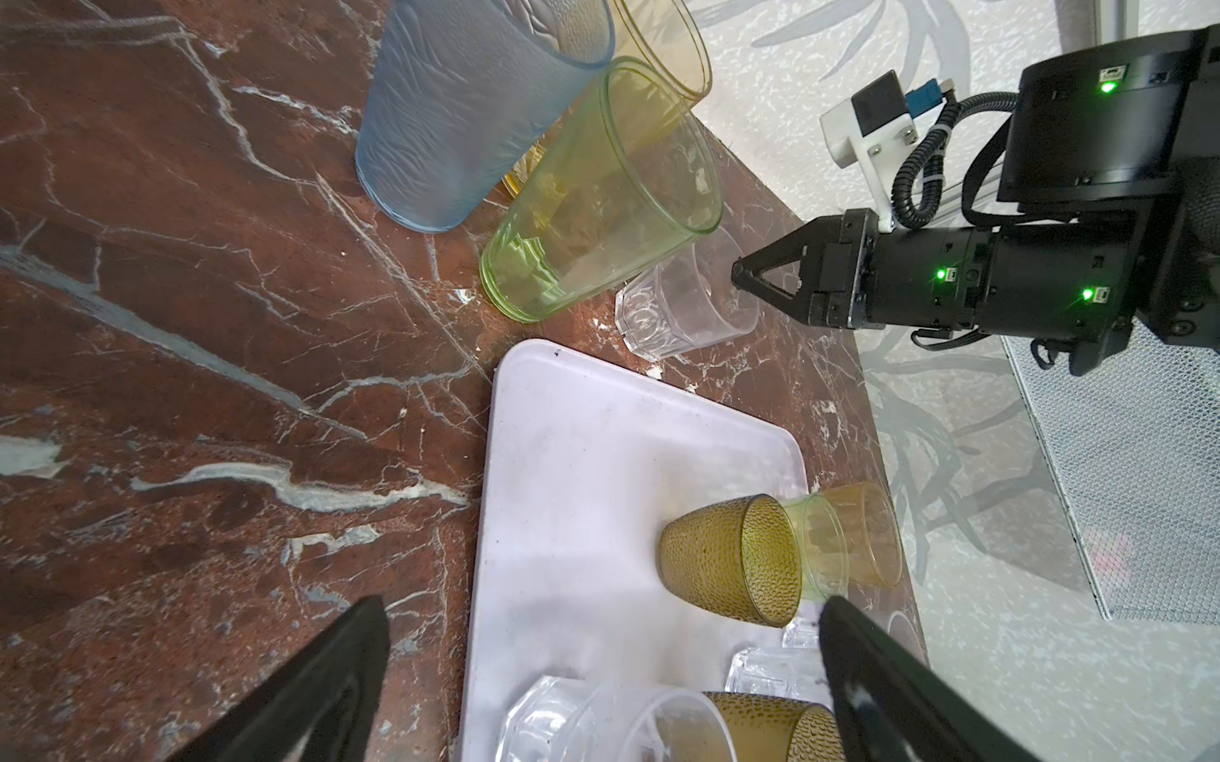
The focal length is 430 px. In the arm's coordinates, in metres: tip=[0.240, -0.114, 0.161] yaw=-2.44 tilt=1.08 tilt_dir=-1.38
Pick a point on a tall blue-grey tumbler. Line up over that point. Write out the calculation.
Tall blue-grey tumbler: at (485, 67)
Spot straight below the gripper: (388, 601)
Gap right in the image ≈ -0.036 m (as if seen from straight overhead; perspective puts the point's pixel right of the landing spot)
Gap up in the image ≈ 0.174 m
Image right, in the arm's axes = (cos(yaw), sin(yaw)) = (cos(-2.44), sin(-2.44)) = (-0.764, -0.645)
Image up, in the arm's axes = (-sin(yaw), cos(yaw)) = (0.645, -0.764)
Move = gap right * image right + gap up * image up = -0.036 * (-0.764, -0.645) + 0.174 * (0.645, -0.764) = (0.140, -0.110) m
Goal = tip + move = (0.240, -0.114) + (0.140, -0.110) = (0.380, -0.224) m
Distance to move = sqrt(0.140^2 + (-0.110)^2) = 0.178 m
Lined up before moving (within 0.02 m)? 0.178 >= 0.02, so no
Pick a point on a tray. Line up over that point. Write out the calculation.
Tray: at (612, 451)
Spot straight below the gripper: (388, 601)
Gap right in the image ≈ 0.136 m
Gap up in the image ≈ 0.088 m
Image right, in the arm's axes = (cos(yaw), sin(yaw)) = (cos(-2.44), sin(-2.44)) = (-0.764, -0.645)
Image up, in the arm's axes = (-sin(yaw), cos(yaw)) = (0.645, -0.764)
Move = gap right * image right + gap up * image up = 0.136 * (-0.764, -0.645) + 0.088 * (0.645, -0.764) = (-0.047, -0.155) m
Goal = tip + move = (0.240, -0.114) + (-0.047, -0.155) = (0.193, -0.269) m
Distance to move = sqrt((-0.047)^2 + (-0.155)^2) = 0.162 m
Lined up before moving (within 0.02 m)? 0.162 >= 0.02, so no
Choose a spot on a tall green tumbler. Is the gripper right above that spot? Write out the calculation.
Tall green tumbler: at (620, 194)
Spot straight below the gripper: (388, 601)
Gap right in the image ≈ 0.025 m
Gap up in the image ≈ 0.149 m
Image right, in the arm's axes = (cos(yaw), sin(yaw)) = (cos(-2.44), sin(-2.44)) = (-0.764, -0.645)
Image up, in the arm's axes = (-sin(yaw), cos(yaw)) = (0.645, -0.764)
Move = gap right * image right + gap up * image up = 0.025 * (-0.764, -0.645) + 0.149 * (0.645, -0.764) = (0.077, -0.130) m
Goal = tip + move = (0.240, -0.114) + (0.077, -0.130) = (0.317, -0.244) m
Distance to move = sqrt(0.077^2 + (-0.130)^2) = 0.151 m
Lined up (within 0.02 m)? 0.151 >= 0.02, so no
